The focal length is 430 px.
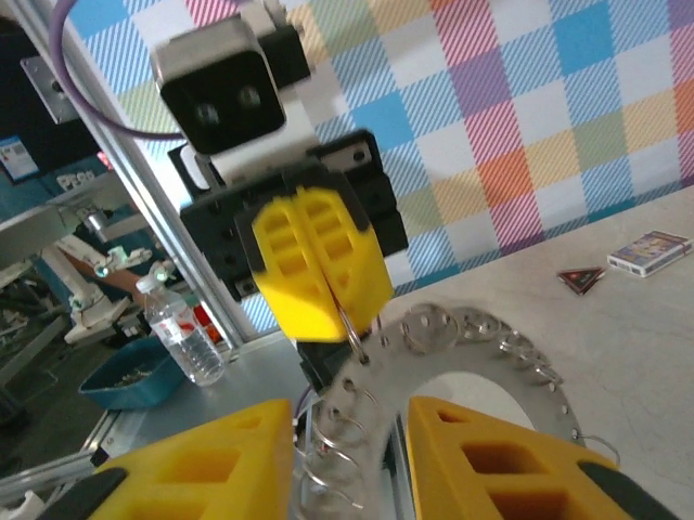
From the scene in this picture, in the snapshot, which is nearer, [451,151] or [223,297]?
[451,151]

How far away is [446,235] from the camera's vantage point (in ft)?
2.681

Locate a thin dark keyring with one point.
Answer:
(355,339)

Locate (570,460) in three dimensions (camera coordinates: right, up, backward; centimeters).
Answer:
(3.5, -3.0, -6.4)

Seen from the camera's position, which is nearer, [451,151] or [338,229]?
[338,229]

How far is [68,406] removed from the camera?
2771mm

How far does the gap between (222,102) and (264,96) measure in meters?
0.016

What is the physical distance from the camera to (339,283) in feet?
0.507

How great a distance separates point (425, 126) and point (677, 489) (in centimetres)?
58.2

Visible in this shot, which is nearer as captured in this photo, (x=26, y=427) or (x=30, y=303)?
(x=26, y=427)

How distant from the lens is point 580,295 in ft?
1.992

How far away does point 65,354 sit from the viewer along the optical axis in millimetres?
3613

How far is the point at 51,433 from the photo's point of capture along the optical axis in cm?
254.1

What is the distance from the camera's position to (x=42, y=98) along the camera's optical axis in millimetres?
771

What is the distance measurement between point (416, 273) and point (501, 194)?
0.712 feet

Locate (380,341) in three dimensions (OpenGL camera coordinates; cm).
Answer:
(1.3, -2.8, -14.7)

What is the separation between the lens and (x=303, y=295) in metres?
0.154

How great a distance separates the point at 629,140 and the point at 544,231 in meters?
0.210
